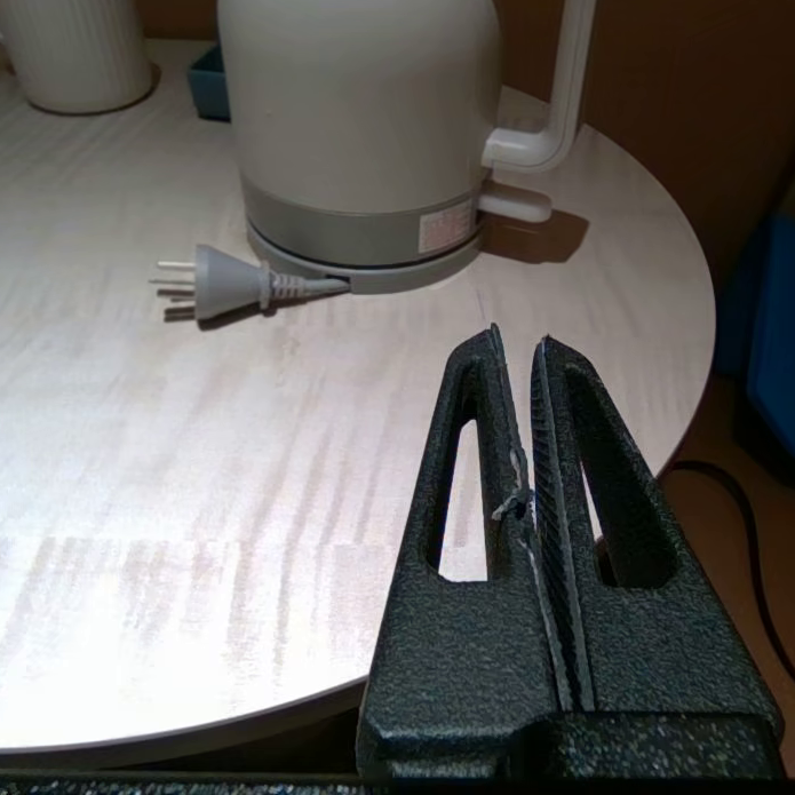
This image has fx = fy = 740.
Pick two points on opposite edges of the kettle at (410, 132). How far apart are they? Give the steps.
Real size ~ 16.6 cm
Opposite edges: (236, 132), (574, 132)
Apparent size = 574 - 236 = 338 px
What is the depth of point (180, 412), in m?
0.325
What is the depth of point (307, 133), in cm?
33.2
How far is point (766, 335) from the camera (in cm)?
67.7
